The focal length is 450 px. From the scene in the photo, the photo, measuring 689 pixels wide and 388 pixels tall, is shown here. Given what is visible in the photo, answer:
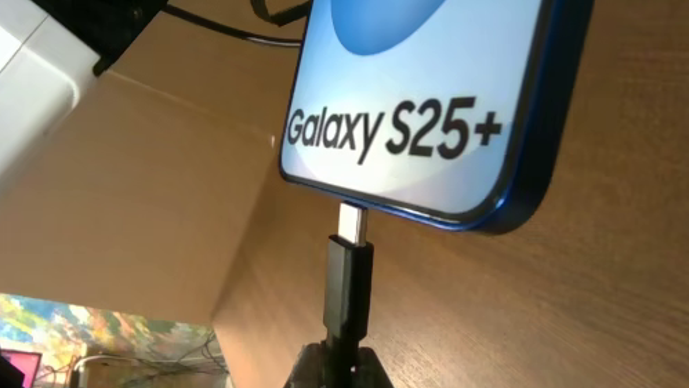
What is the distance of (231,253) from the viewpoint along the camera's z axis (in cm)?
87.3

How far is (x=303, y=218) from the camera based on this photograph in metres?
0.682

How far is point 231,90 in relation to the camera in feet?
2.558

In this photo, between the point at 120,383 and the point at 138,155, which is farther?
the point at 120,383

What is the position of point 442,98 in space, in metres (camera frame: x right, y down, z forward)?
(0.015, -0.014, 0.067)

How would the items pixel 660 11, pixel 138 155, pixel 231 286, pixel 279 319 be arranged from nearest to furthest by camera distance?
pixel 660 11 → pixel 279 319 → pixel 138 155 → pixel 231 286

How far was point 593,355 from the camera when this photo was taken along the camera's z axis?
28.6cm

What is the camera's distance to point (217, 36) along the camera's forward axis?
0.743 m

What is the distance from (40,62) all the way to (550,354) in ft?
1.121

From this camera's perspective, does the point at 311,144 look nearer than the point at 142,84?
Yes

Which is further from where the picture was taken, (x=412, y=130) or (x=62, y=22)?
(x=62, y=22)

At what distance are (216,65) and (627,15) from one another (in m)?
0.605

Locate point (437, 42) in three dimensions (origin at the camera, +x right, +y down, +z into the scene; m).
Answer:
(0.014, -0.024, 0.070)

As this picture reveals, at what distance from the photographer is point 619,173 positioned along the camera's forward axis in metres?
0.309

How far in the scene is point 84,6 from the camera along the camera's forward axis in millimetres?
186

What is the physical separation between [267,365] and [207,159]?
1.214ft

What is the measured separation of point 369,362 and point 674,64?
0.333 metres

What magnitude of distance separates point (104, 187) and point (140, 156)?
0.077 meters

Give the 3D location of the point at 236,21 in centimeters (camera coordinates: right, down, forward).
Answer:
(-17.4, -27.8, 72.7)

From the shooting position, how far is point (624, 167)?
1.009ft

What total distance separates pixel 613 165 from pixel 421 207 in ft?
1.007

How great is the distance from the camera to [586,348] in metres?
0.291

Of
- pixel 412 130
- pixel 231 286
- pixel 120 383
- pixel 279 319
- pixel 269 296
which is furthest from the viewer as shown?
pixel 120 383
